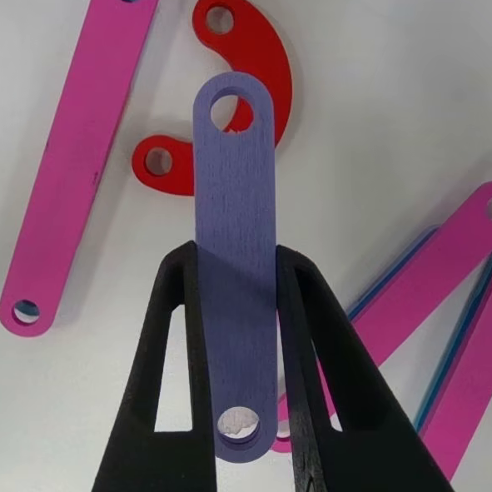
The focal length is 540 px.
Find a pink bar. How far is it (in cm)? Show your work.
Position in the image: (118, 20)
Edge pixels: (46, 147), (104, 165)
Apparent span = sqrt((104 - 46)**2 + (165 - 147)**2) = 61 px
Actual span ~ 2.0 cm
Distance = focal length * actual span / apparent span = 540 * 2.0 / 61 = 17.7 cm
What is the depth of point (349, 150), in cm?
19.4
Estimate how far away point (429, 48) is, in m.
0.187
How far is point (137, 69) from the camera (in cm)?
18.1
